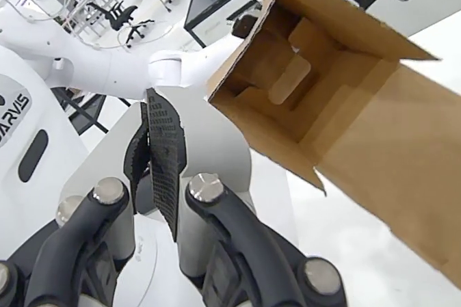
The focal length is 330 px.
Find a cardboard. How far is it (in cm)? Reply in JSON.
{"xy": [318, 89], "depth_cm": 23.0}
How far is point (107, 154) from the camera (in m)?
0.099
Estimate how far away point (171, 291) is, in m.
0.482
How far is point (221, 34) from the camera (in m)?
1.101
